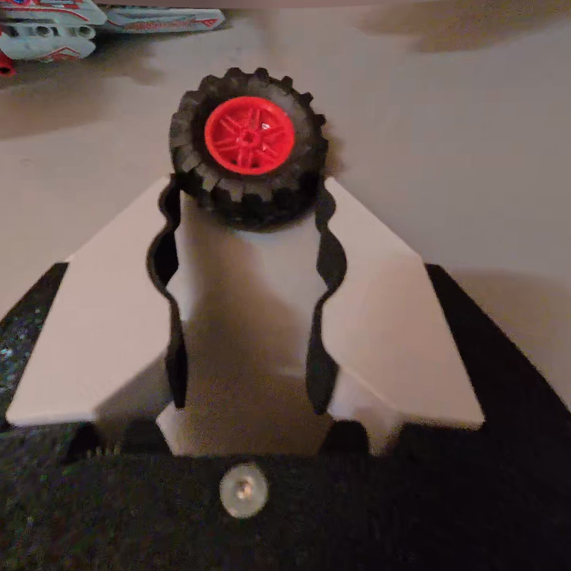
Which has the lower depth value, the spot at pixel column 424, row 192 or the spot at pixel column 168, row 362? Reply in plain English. In the depth comparison of the spot at pixel column 424, row 192 and the spot at pixel column 168, row 362, the closer one is the spot at pixel column 168, row 362.
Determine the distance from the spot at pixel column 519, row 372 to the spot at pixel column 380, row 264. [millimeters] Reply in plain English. The 3D distance between the spot at pixel column 519, row 372 and the spot at pixel column 380, row 264 comes to 34 millimeters.
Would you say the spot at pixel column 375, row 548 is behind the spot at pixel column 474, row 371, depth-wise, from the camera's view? no
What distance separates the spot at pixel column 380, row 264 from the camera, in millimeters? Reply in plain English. The spot at pixel column 380, row 264 has a depth from the camera of 97 millimeters.
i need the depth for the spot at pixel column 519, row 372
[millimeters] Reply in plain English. The picture puts the spot at pixel column 519, row 372 at a depth of 77 millimeters.
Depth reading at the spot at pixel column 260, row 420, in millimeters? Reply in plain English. Along the camera's viewing axis, the spot at pixel column 260, row 420 is 145 millimeters out.
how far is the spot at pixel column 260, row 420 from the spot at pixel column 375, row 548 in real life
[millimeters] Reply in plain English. The 3D distance between the spot at pixel column 375, row 548 and the spot at pixel column 260, row 420 comes to 96 millimeters.
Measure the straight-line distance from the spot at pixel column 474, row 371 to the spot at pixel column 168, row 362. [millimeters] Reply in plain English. From the spot at pixel column 474, row 371 to the spot at pixel column 168, row 362 it is 55 millimeters.
